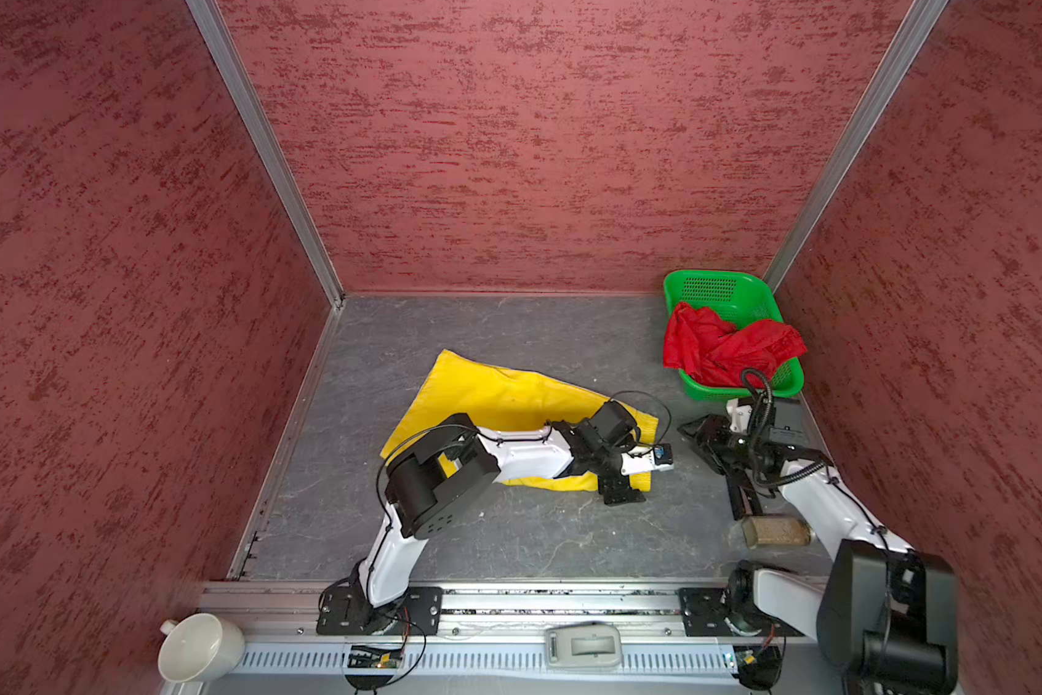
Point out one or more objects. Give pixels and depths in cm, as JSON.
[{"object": "small wooden block", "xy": [758, 530], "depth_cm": 80.0}]
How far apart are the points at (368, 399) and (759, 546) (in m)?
0.84
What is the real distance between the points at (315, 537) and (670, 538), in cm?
66.6
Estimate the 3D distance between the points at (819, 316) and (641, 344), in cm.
41.1
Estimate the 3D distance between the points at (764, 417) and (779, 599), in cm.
25.3
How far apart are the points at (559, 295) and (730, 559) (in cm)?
74.9
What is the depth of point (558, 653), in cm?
69.3
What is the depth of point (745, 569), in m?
0.69
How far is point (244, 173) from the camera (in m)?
0.88
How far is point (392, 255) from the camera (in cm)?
117.1
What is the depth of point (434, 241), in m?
1.13
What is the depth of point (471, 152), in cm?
94.9
